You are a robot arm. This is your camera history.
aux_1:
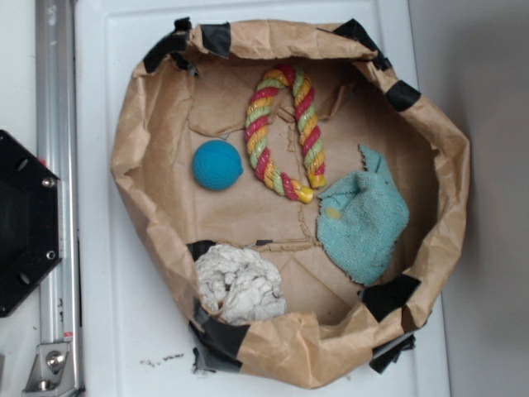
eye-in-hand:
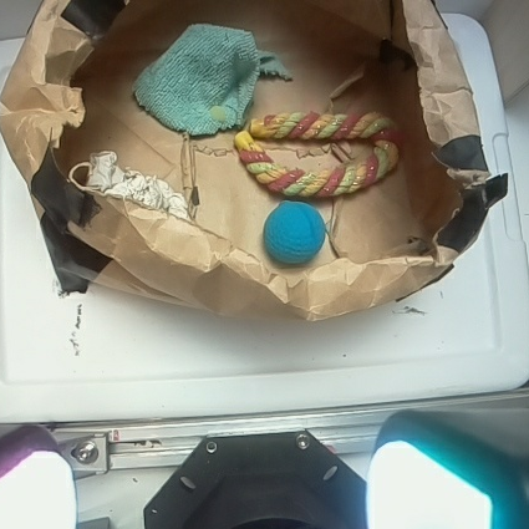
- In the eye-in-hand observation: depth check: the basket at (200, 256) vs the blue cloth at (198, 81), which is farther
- the blue cloth
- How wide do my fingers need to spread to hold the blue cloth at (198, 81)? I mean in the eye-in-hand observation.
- 82 mm
